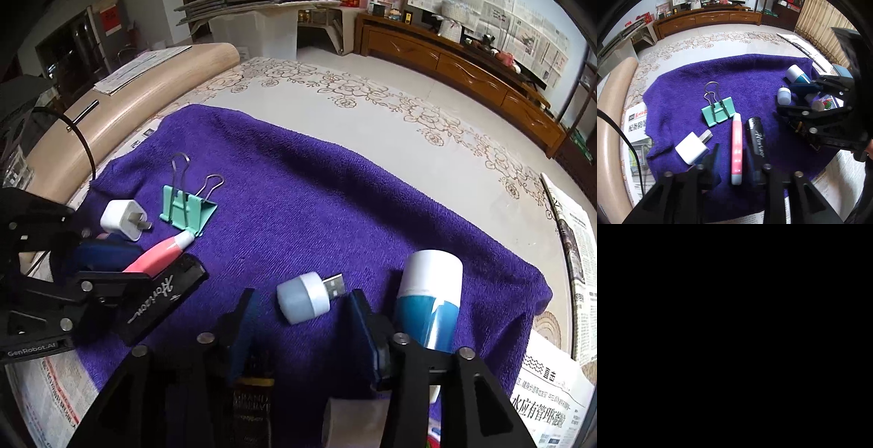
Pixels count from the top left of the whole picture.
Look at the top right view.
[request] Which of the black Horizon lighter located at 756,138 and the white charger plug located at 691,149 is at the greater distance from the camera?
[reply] black Horizon lighter
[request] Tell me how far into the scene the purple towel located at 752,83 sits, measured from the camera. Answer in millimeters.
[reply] 174
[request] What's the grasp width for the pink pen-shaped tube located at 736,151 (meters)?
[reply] 0.013
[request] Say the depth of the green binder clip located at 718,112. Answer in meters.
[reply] 0.134
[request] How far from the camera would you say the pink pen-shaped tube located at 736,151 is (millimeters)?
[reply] 116
